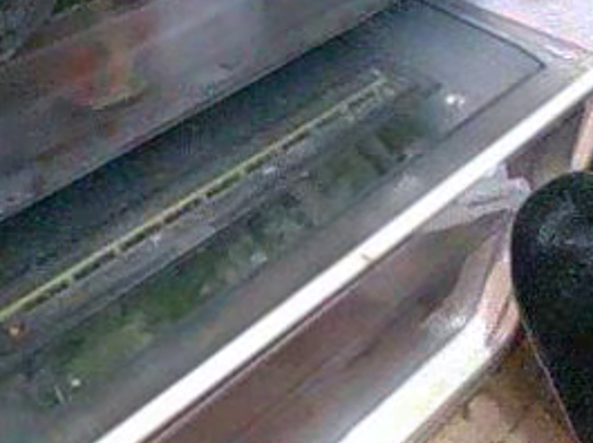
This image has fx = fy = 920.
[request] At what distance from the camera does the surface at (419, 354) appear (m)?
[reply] 0.747 m
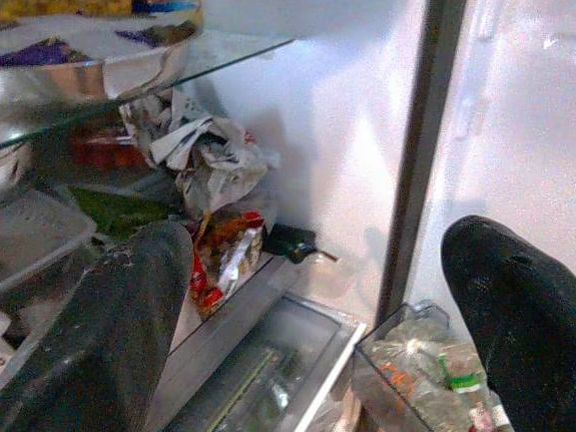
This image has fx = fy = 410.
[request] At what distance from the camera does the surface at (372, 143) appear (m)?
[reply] 0.433 m
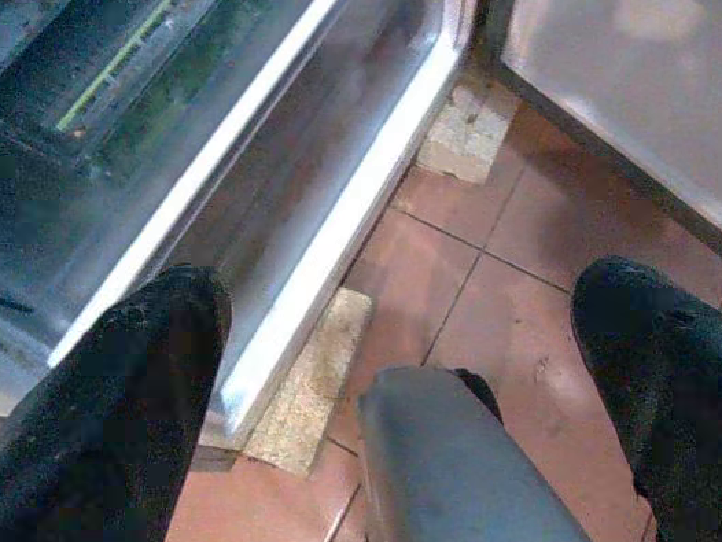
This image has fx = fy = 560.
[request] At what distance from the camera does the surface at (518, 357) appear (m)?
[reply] 0.664 m
